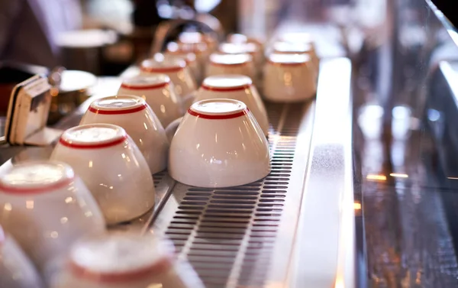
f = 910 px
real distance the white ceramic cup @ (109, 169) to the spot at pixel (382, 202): 39.6 cm
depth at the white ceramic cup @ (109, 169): 69.4 cm
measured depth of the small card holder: 90.6 cm
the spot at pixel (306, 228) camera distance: 66.2 cm
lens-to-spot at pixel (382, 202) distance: 99.0 cm
